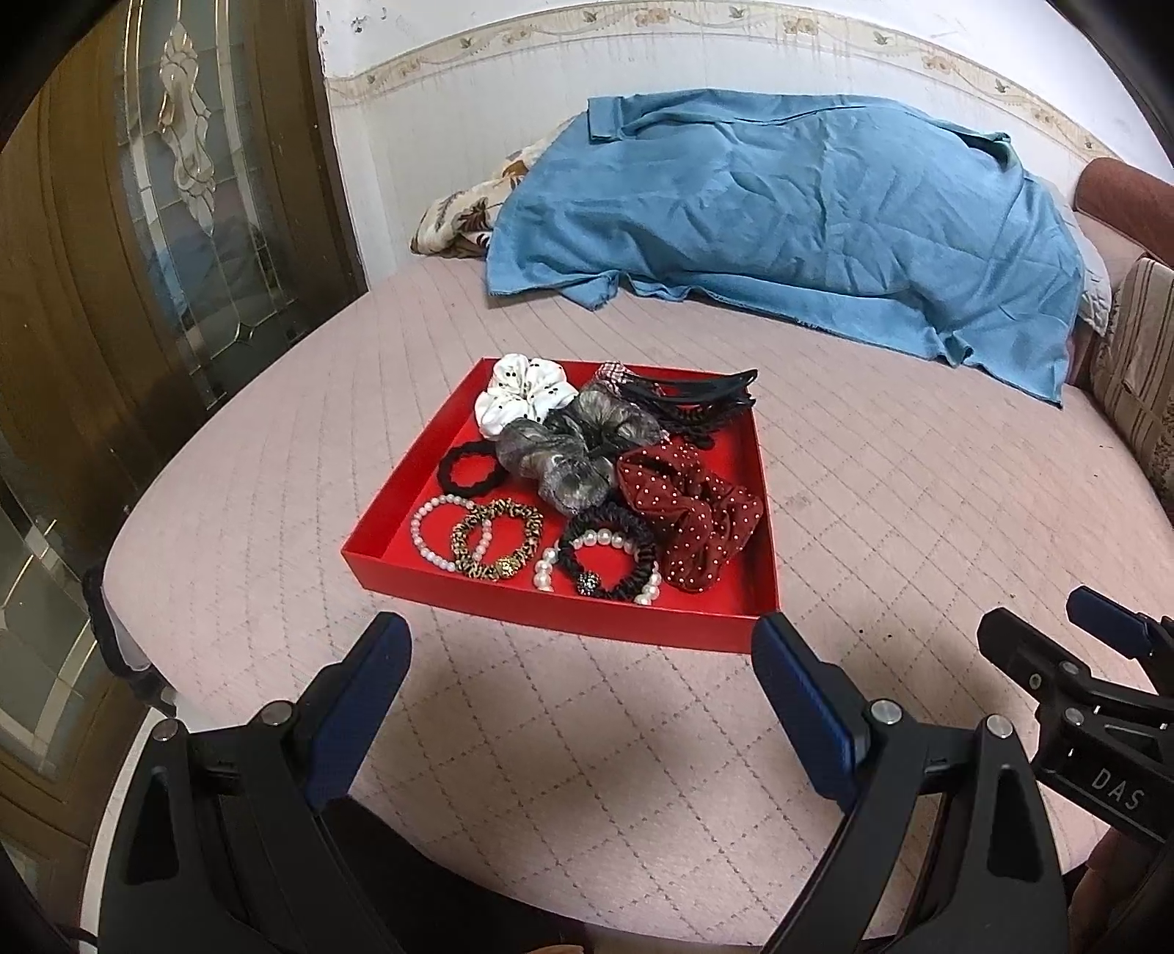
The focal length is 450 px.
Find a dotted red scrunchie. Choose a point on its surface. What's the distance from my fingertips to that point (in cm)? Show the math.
Where the fingertips would meet: at (581, 609), depth: about 13.1 cm
Dotted red scrunchie: at (703, 518), depth: about 24.1 cm
Forward = object depth - fingertip depth = 24.1 - 13.1 = 11.0 cm
Right of the fingertips: about 6.6 cm
Down from the fingertips: about -2.0 cm
Straight-line distance = sqrt(forward^2 + right^2 + down^2) = sqrt(11.0^2 + 6.6^2 + (-2.0)^2) = 13.0 cm
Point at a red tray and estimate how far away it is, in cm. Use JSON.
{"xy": [748, 571], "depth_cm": 24.3}
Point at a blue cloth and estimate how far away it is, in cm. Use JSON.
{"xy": [870, 220], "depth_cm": 42.8}
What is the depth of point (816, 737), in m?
0.069
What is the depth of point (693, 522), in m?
0.236
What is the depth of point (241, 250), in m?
0.670
